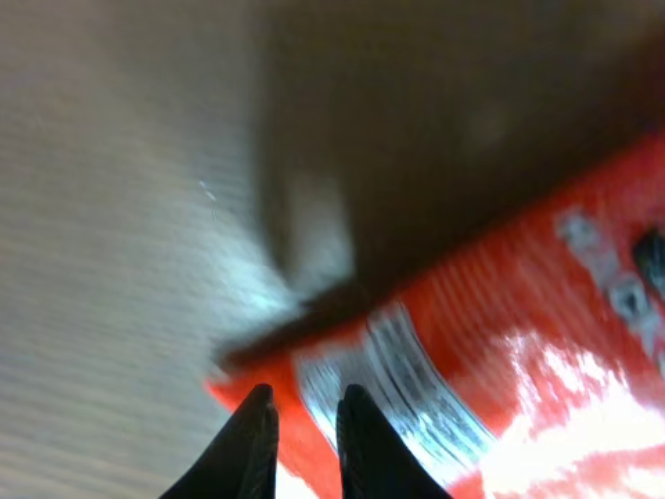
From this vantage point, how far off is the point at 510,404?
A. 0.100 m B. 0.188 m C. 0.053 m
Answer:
A
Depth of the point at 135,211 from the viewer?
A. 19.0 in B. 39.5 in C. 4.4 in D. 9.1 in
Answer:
C
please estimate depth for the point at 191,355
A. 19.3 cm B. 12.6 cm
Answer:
B
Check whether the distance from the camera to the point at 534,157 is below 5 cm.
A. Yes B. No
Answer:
B
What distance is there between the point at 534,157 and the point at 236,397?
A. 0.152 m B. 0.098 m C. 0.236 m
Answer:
B
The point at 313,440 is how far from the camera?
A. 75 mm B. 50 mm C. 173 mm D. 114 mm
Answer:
D
